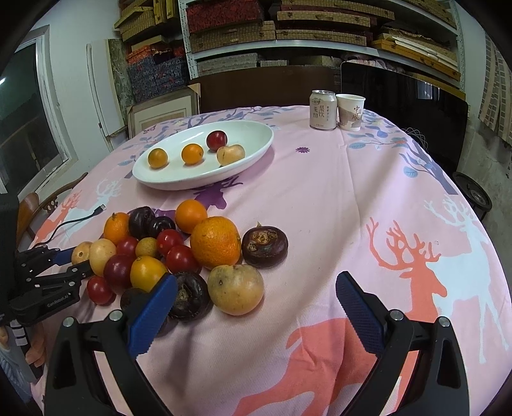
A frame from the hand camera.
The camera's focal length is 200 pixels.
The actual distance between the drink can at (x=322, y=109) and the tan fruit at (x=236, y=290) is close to 410 mm.
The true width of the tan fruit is 40 mm.
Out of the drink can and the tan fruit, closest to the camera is the tan fruit.
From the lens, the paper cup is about 364 mm away.
